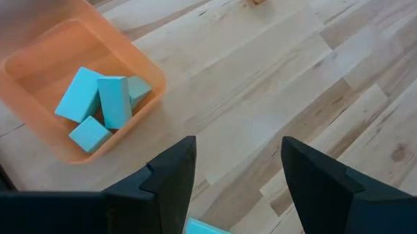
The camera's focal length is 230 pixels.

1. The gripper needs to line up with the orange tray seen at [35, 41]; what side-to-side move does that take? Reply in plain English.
The off-center distance of the orange tray seen at [35, 41] from the gripper centerline is 9.8in to the left.
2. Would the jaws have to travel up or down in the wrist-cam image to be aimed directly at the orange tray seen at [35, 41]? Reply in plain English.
For the fingers to point right at the orange tray seen at [35, 41], the wrist-cam view says move up.
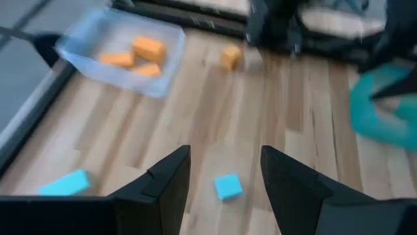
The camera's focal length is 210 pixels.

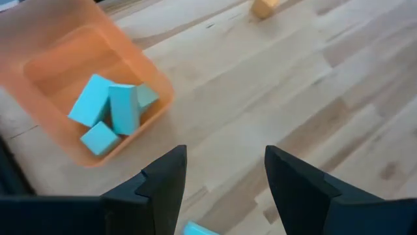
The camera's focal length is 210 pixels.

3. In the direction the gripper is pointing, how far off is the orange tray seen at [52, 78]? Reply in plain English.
Only counting the approach direction, the orange tray seen at [52, 78] is forward of the fingertip plane by 7.1in.
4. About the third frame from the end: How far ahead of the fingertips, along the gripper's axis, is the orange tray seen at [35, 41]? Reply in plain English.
The axial distance from the jaws to the orange tray seen at [35, 41] is 8.1in.
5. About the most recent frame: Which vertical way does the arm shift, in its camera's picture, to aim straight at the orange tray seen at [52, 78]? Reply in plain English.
Seen from the hand camera, aiming at the orange tray seen at [52, 78] calls for a shift up.
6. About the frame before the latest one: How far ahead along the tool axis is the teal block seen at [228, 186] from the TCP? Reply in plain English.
Only counting the approach direction, the teal block seen at [228, 186] is forward of the fingertip plane by 6.0in.
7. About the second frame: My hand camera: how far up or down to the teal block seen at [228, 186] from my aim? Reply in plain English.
In the gripper frame, the vertical correction needed to align with the teal block seen at [228, 186] is 5.4in down.
